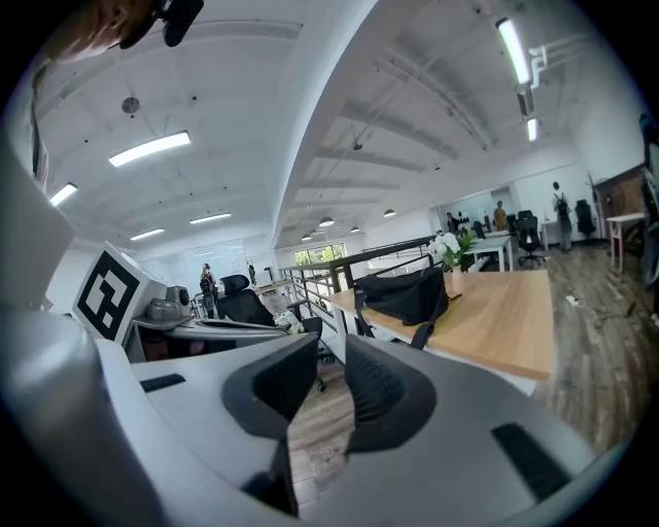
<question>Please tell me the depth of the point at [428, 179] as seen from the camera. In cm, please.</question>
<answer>507 centimeters</answer>
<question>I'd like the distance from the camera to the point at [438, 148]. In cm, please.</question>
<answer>339 centimeters</answer>
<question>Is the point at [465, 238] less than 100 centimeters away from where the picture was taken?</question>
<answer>yes</answer>
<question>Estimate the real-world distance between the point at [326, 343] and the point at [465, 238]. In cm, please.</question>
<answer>162 centimeters</answer>
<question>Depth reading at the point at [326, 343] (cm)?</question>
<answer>162 centimeters</answer>
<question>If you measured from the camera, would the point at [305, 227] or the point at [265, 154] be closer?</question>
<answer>the point at [265, 154]</answer>
